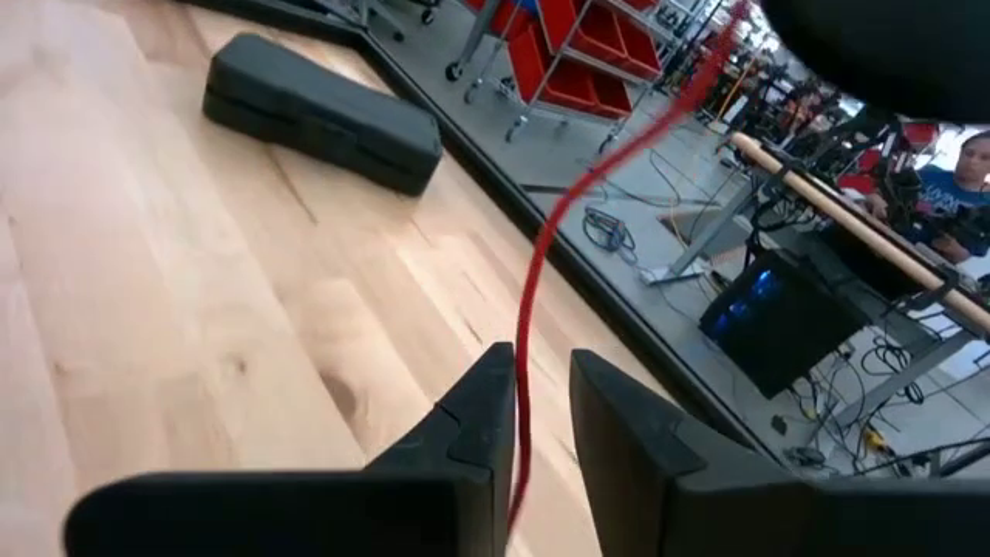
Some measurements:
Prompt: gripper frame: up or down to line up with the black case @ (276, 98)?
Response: up

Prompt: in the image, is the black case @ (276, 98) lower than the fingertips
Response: no

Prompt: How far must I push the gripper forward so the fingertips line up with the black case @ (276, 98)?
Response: 24.5 cm

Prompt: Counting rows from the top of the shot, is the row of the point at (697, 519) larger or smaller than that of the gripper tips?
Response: larger

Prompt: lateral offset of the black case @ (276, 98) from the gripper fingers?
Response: left 15.4 cm

